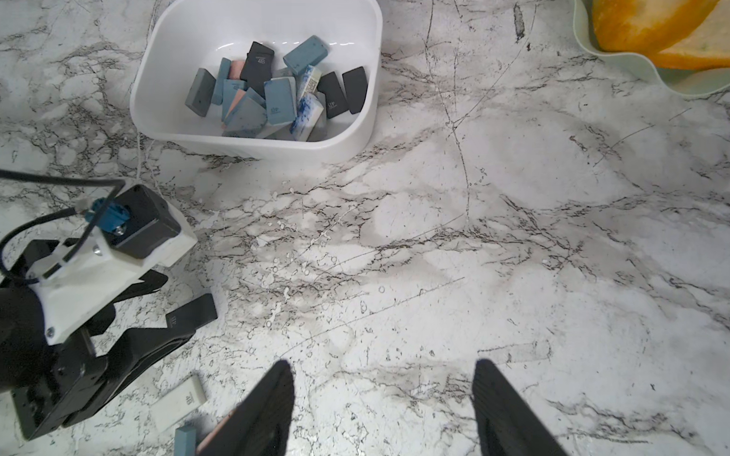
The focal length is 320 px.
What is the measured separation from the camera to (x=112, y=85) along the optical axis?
1.404ft

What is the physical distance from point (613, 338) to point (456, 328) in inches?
4.91

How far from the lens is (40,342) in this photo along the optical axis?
0.204 meters

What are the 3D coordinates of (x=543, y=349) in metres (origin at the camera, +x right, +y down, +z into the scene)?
(0.149, 0.093, 0.262)

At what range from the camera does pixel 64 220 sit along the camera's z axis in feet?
1.295

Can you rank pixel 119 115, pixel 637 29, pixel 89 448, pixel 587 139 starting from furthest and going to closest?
pixel 119 115
pixel 89 448
pixel 587 139
pixel 637 29

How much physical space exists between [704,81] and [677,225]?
11.0cm

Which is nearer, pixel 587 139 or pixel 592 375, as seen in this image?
pixel 592 375

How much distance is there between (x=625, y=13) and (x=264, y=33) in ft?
1.184

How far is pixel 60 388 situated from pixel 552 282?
351 millimetres

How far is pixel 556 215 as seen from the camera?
0.915 feet

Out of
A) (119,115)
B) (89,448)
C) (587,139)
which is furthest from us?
(119,115)

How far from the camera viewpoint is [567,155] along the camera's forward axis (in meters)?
0.286

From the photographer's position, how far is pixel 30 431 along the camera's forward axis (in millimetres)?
212

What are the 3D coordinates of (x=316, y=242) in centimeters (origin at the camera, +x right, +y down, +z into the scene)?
(-4.8, 1.2, 32.4)

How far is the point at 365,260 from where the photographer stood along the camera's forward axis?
0.309m

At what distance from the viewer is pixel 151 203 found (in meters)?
0.206

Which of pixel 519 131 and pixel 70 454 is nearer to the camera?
pixel 519 131

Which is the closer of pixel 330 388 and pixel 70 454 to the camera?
pixel 330 388

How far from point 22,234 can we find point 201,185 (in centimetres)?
22.9

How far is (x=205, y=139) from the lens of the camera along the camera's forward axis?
29.4 centimetres

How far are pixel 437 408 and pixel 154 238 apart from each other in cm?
24.2

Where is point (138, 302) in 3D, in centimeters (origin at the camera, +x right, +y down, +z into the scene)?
(-23.3, 7.0, 35.2)
